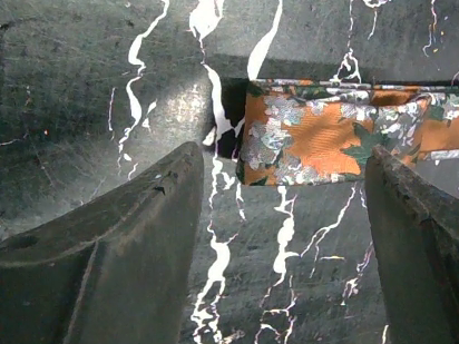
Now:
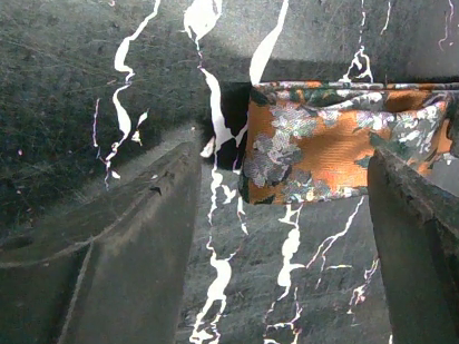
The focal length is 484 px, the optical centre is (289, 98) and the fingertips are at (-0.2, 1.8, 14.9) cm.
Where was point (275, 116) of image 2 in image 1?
[268, 105]
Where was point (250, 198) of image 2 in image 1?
[245, 180]
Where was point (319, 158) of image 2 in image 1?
[307, 144]
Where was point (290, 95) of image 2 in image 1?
[283, 90]
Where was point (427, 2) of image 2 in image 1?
[411, 11]
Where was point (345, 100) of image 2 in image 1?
[334, 96]
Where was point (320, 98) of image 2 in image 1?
[311, 94]
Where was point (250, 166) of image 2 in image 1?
[245, 151]
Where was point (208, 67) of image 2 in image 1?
[210, 63]
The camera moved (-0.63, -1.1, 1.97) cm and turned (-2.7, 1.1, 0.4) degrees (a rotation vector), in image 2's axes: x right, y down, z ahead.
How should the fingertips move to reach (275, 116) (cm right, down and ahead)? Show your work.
Match in image 1: (268, 105)
Lens distortion: small
Corrected for the turn = (268, 105) rotated by (2.7, -1.1, -0.4) degrees = (259, 82)
Disparity in y = 82 - 116 = -34 px
Pixels from centre = 82 - 98 = -16 px
Depth = (focal length * move down - pixels from centre * move ahead) / disparity = (484 * (-1.1) - (-16) * 1.97) / (-34) = (-532.4 - (-31.52)) / (-34) = -500.88 / (-34) = 14.7 cm
Right of the camera = (x - centre x) * depth / focal length = (275 - 289) * 14.7 / 484 = -0.4 cm
Down from the camera = (y - centre y) * depth / focal length = (116 - 98) * 14.7 / 484 = 0.5 cm
Offset = (right, down, depth) - fingertips = (-0.4, 0.5, 14.7) - (-0.2, 1.8, 14.9) = (-0.2, -1.3, -0.2) cm
Is that point where the fingertips would close? maybe
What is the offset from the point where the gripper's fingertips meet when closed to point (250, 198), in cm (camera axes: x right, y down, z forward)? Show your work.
Match in image 1: (245, 180)
Lens distortion: small
Corrected for the turn = (245, 180) rotated by (2.7, -1.1, -0.4) degrees = (236, 157)
Disparity in y = 157 - 198 = -41 px
Pixels from centre = 157 - 98 = 59 px
Depth = (focal length * move down - pixels from centre * move ahead) / disparity = (484 * (-1.1) - 59 * 1.97) / (-41) = (-532.4 - 116.23) / (-41) = -648.63 / (-41) = 15.8 cm
Right of the camera = (x - centre x) * depth / focal length = (250 - 289) * 15.8 / 484 = -1.3 cm
Down from the camera = (y - centre y) * depth / focal length = (198 - 98) * 15.8 / 484 = 3.3 cm
Offset = (right, down, depth) - fingertips = (-1.3, 3.3, 15.8) - (-0.2, 1.8, 14.9) = (-1.1, 1.5, 0.9) cm
Is that point where the fingertips would close? maybe
